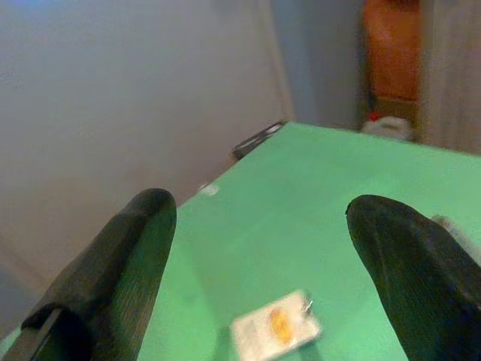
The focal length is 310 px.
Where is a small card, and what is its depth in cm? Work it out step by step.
Position in the image: (271, 331)
Edge pixels: (236, 347), (311, 312)
Apparent size = √((311 - 236)² + (347 - 312)²) = 83 px
Physical size ≈ 8.4 cm
Depth = focal length × physical size / apparent size = 310 × 8.4 / 83 = 31.4 cm
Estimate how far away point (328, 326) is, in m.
0.30
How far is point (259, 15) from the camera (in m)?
0.86
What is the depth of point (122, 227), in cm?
7.3
